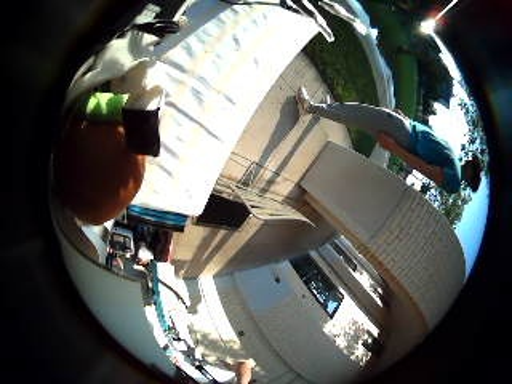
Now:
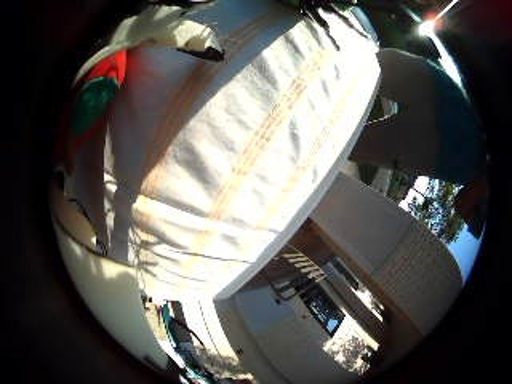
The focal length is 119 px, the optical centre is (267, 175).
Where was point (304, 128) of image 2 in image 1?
[241, 36]
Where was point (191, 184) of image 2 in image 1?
[182, 54]
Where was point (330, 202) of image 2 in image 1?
[322, 171]
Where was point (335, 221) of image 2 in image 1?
[327, 189]
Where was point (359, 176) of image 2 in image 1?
[352, 151]
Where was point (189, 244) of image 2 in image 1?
[169, 93]
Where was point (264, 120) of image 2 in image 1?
[218, 32]
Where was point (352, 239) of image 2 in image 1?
[345, 205]
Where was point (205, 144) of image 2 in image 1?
[192, 40]
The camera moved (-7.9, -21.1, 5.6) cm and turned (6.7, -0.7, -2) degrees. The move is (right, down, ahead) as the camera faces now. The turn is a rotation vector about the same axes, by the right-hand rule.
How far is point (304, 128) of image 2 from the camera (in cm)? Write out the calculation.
Same point in image 1: (241, 36)
Lens distortion: too large to triangulate
Depth ≈ 11.6 cm
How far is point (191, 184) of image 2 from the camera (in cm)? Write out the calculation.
Same point in image 1: (182, 54)
Lens distortion: too large to triangulate
Depth ≈ 8.6 cm
